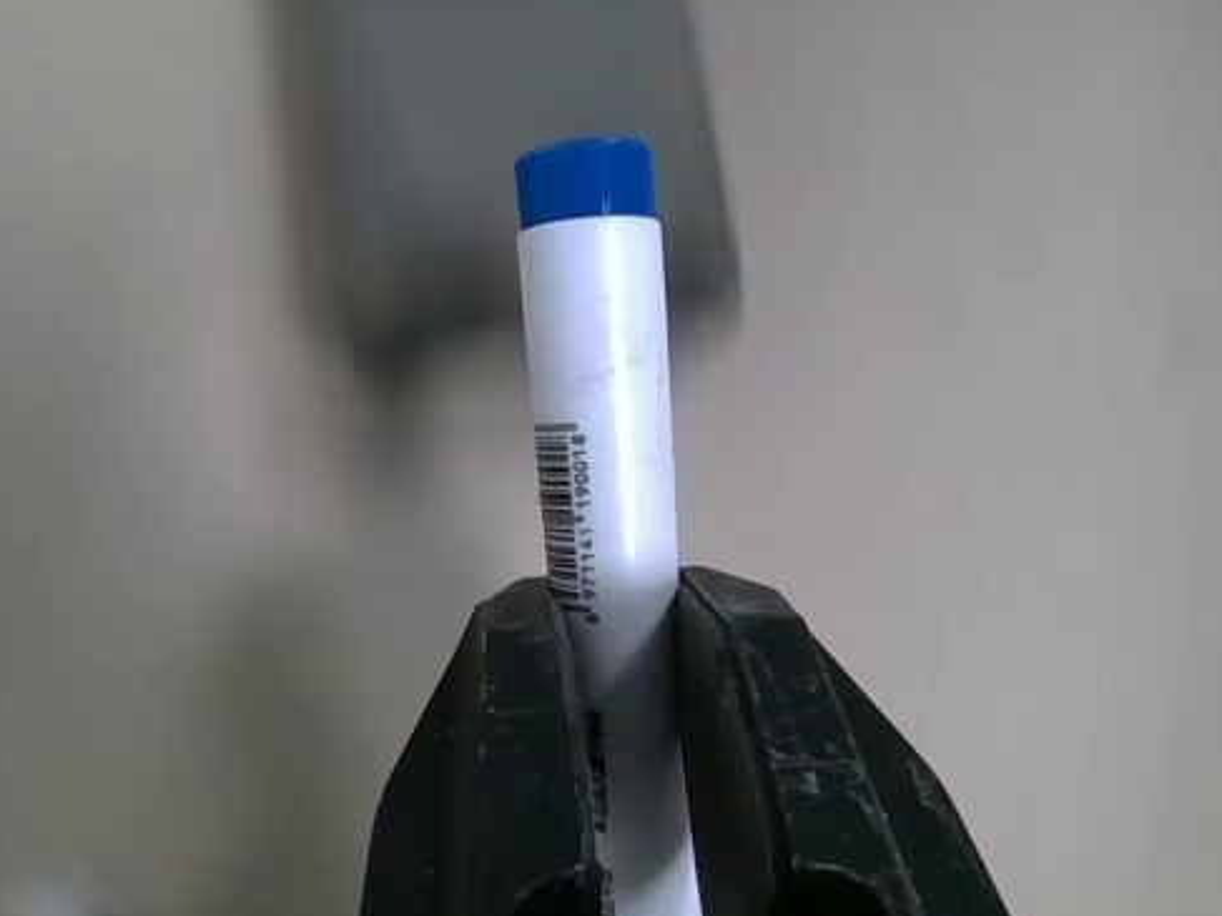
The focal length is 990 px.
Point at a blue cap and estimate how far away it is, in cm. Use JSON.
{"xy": [590, 176], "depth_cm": 8.9}
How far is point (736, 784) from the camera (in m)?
0.070
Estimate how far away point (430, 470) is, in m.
0.163
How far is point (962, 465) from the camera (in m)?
0.172
